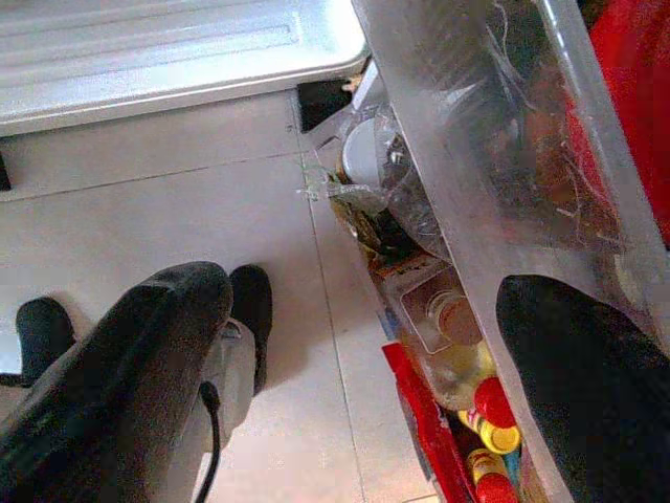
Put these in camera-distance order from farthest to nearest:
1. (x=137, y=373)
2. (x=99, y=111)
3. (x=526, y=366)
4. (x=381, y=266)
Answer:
(x=99, y=111) > (x=381, y=266) > (x=526, y=366) > (x=137, y=373)

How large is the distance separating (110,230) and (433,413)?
0.51 meters

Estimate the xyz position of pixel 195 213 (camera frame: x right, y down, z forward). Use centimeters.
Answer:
(-20.6, -4.9, 62.4)

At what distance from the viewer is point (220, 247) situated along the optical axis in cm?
63.5

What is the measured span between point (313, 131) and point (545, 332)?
1.853 feet

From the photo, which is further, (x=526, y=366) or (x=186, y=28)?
(x=186, y=28)

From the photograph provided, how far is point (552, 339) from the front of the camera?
0.260 ft

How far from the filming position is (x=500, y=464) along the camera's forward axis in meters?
0.41

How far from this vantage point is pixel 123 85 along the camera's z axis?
52.1 cm

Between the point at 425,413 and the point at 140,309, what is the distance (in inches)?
16.94

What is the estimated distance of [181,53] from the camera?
1.685ft

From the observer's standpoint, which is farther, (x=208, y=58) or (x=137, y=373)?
(x=208, y=58)

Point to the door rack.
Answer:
(471, 189)

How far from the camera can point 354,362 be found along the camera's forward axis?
669mm

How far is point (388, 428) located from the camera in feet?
2.24

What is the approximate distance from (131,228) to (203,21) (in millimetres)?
303

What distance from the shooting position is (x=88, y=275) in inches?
24.46

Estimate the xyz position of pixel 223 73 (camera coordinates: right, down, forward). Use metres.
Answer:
(-0.139, -0.215, 0.526)
